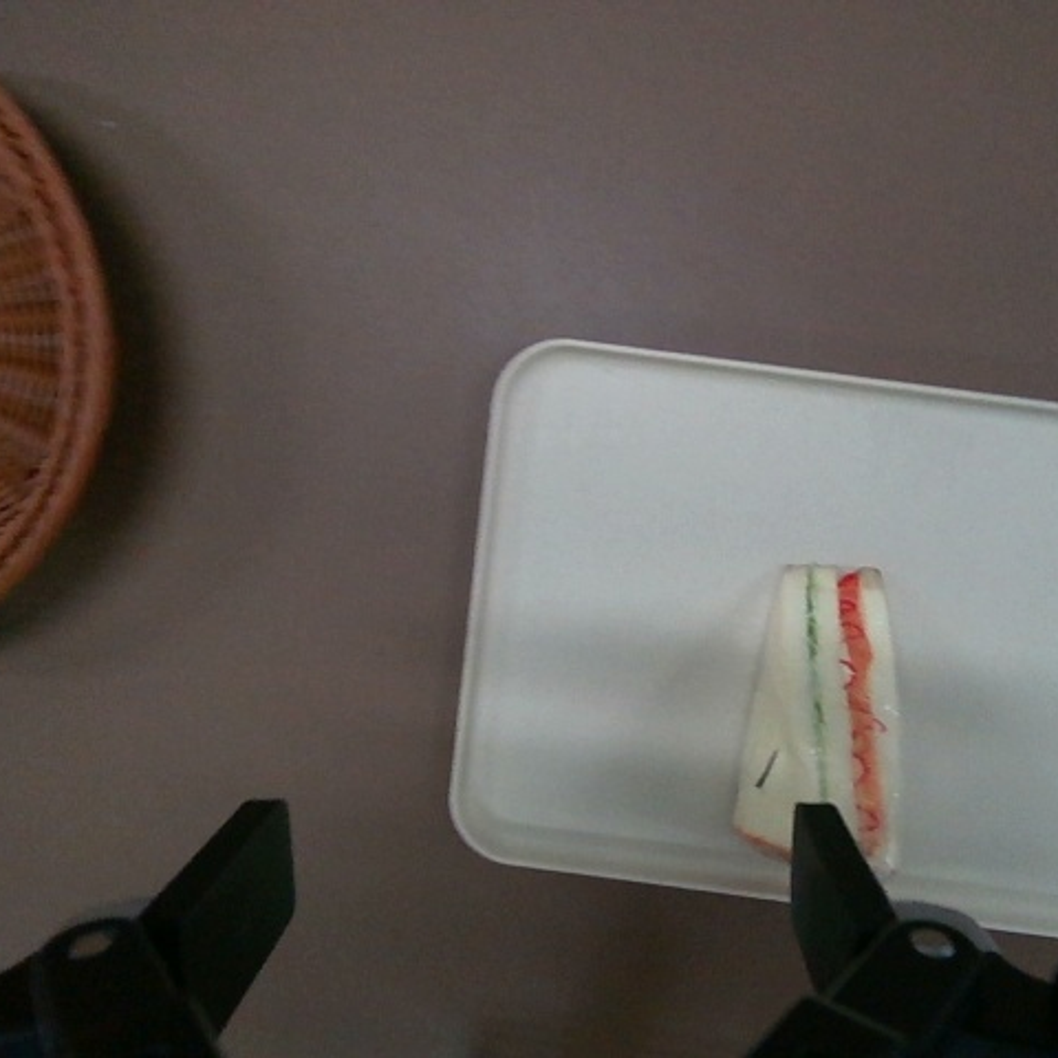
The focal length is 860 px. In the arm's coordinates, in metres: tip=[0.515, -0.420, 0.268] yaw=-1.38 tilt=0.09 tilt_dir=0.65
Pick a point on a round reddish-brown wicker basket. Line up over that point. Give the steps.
Round reddish-brown wicker basket: at (5, 329)
Spot straight below the gripper: (606, 599)
Offset right in the picture ~ -0.288 m
Offset up in the picture ~ 0.134 m
Picture right, in the arm's axes = (cos(yaw), sin(yaw)) = (cos(-1.38), sin(-1.38)) = (0.190, -0.982)
Picture up, in the arm's axes = (-sin(yaw), cos(yaw)) = (0.982, 0.190)
Move = offset right * picture right + offset up * picture up = -0.288 * (0.190, -0.982) + 0.134 * (0.982, 0.190) = (0.077, 0.308) m
New position = tip + move = (0.515, -0.420) + (0.077, 0.308) = (0.592, -0.112) m
Distance to move = sqrt(0.077**2 + 0.308**2) = 0.317 m
Lined up before the move (within 0.02 m)? 0.317 >= 0.02, so no
